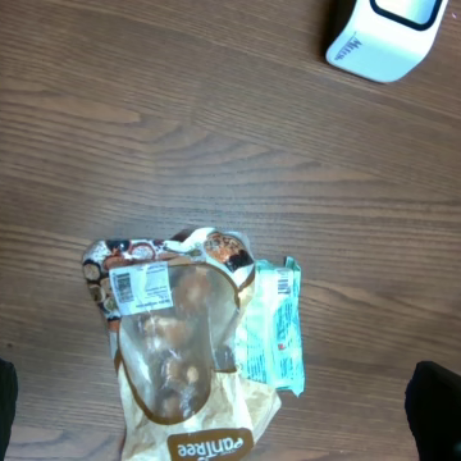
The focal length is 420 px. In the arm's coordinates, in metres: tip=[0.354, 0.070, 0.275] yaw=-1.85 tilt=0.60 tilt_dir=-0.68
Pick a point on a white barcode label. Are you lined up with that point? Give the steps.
White barcode label: at (138, 282)
Going straight down, the gripper lands at: (125, 300)
Gap right in the image ≈ 0.009 m
Gap up in the image ≈ 0.014 m
Image right, in the arm's axes = (cos(yaw), sin(yaw)) = (cos(-1.85), sin(-1.85)) = (-0.276, -0.961)
Image up, in the arm's axes = (-sin(yaw), cos(yaw)) = (0.961, -0.276)
Move = gap right * image right + gap up * image up = 0.009 * (-0.276, -0.961) + 0.014 * (0.961, -0.276) = (0.011, -0.013) m
Goal = tip + move = (0.354, 0.070) + (0.011, -0.013) = (0.365, 0.057) m
Length of the move = sqrt(0.011^2 + (-0.013)^2) = 0.017 m
Lined up (within 0.02 m)? 0.017 < 0.02, so yes
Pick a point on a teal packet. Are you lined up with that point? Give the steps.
Teal packet: at (266, 338)
Going straight down, the gripper lands at: (125, 300)
Gap right in the image ≈ 0.126 m
Gap up in the image ≈ -0.036 m
Image right, in the arm's axes = (cos(yaw), sin(yaw)) = (cos(-1.85), sin(-1.85)) = (-0.276, -0.961)
Image up, in the arm's axes = (-sin(yaw), cos(yaw)) = (0.961, -0.276)
Move = gap right * image right + gap up * image up = 0.126 * (-0.276, -0.961) + (-0.036) * (0.961, -0.276) = (-0.069, -0.111) m
Goal = tip + move = (0.354, 0.070) + (-0.069, -0.111) = (0.285, -0.041) m
Length of the move = sqrt((-0.069)^2 + (-0.111)^2) = 0.131 m
Lined up (within 0.02 m)? 0.131 >= 0.02, so no
